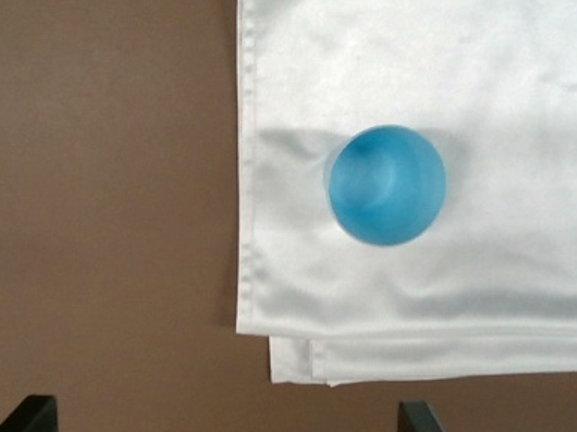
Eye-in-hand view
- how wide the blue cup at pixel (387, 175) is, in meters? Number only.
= 0.078
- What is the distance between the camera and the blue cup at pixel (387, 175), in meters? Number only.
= 0.365
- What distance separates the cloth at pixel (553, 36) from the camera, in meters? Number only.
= 0.427
